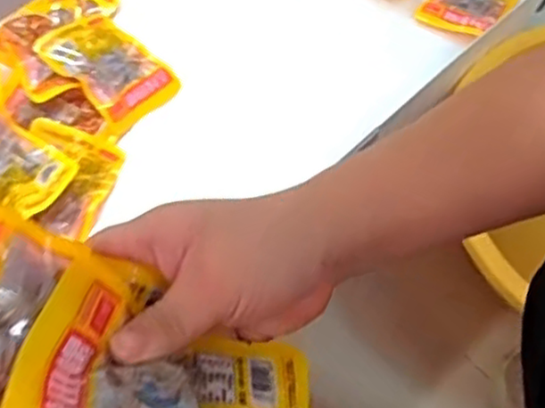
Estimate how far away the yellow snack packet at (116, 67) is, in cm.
63.9
